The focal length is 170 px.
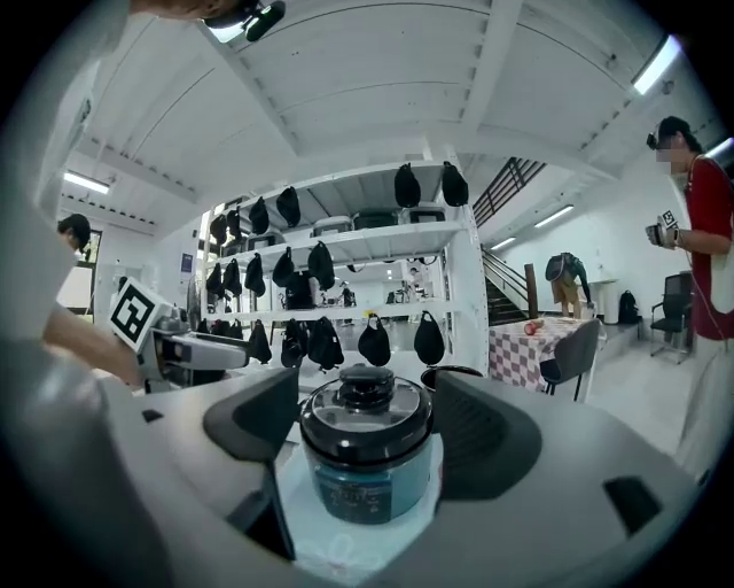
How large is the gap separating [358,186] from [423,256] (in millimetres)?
783

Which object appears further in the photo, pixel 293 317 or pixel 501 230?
pixel 501 230

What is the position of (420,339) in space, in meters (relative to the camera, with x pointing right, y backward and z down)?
(0.259, -0.774, 0.246)

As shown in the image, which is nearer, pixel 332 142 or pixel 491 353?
pixel 491 353

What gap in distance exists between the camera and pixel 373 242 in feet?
3.39

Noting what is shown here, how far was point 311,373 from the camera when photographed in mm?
956

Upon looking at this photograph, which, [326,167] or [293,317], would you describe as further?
[326,167]

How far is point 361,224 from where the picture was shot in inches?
43.10

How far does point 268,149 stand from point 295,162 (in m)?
0.40

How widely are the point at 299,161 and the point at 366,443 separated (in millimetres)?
2352

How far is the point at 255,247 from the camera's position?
3.995 feet

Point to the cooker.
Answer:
(369, 453)

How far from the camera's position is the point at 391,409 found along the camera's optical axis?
0.26 metres

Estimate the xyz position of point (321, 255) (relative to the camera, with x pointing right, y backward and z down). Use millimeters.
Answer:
(-231, -894, -167)

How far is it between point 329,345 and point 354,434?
662 millimetres

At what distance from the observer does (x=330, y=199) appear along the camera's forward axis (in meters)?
1.24

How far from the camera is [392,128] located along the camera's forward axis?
1.49 metres

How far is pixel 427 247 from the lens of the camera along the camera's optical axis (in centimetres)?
125.5
